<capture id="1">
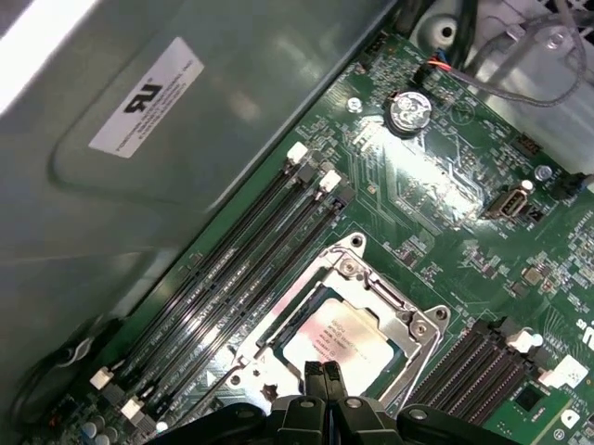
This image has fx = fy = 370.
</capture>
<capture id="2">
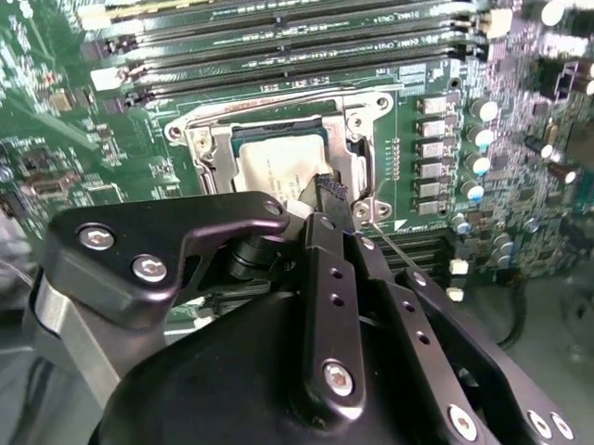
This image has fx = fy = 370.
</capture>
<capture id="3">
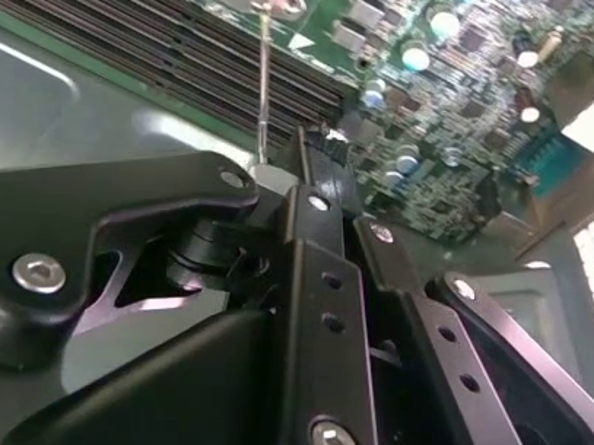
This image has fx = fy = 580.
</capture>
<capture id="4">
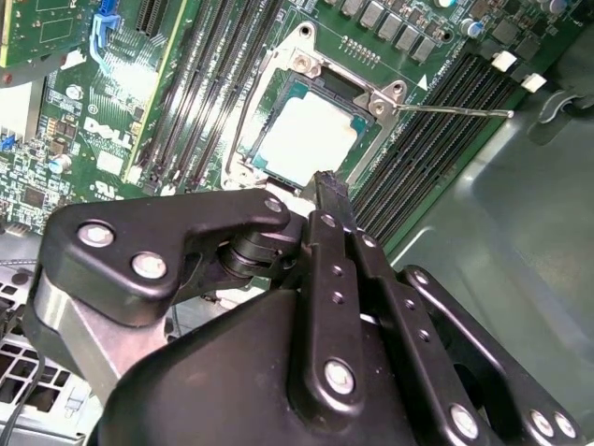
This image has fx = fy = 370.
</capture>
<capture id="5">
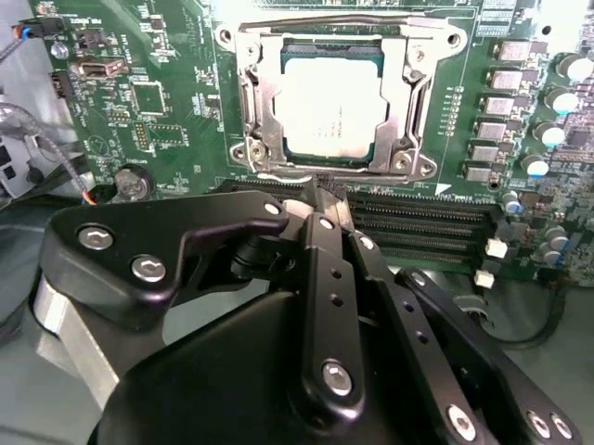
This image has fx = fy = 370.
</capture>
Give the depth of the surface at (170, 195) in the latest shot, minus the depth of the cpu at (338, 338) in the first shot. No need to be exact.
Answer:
4 cm
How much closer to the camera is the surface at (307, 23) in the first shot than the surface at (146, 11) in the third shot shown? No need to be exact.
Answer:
7 cm
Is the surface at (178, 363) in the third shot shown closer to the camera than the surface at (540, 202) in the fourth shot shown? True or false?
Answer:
true
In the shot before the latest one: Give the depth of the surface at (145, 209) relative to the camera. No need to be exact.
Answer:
approx. 8 cm
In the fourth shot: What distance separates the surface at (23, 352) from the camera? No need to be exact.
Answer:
approx. 24 cm
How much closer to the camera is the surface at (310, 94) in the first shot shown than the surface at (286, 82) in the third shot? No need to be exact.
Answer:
3 cm
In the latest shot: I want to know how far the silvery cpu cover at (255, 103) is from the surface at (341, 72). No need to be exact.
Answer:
approx. 4 cm
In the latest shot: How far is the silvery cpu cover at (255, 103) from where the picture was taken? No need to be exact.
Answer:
approx. 17 cm
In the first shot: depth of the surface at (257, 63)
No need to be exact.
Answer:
approx. 11 cm
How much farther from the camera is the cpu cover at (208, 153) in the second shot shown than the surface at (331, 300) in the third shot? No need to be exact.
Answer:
8 cm
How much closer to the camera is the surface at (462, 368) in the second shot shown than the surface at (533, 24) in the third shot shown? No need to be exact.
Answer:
9 cm
